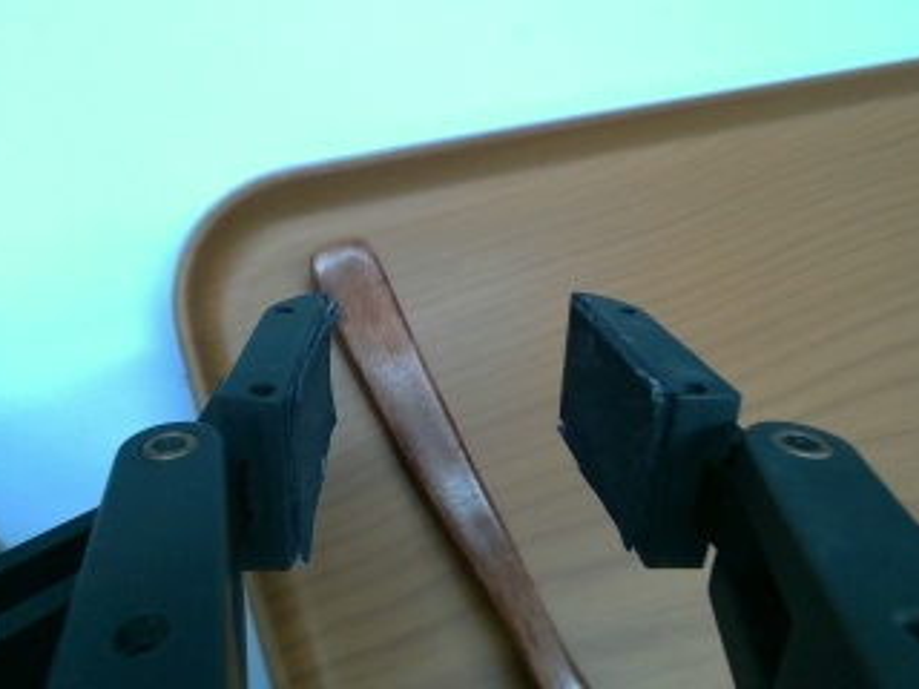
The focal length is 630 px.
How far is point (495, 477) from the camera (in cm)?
13.9
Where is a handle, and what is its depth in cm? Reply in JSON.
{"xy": [417, 432], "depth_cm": 13.8}
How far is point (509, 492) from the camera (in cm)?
13.9
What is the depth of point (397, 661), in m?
0.121
